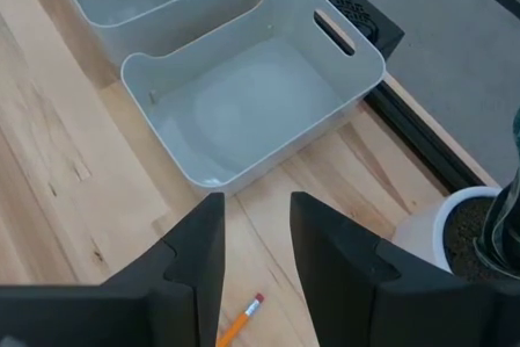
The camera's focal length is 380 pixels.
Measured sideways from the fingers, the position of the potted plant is 157mm to the right.
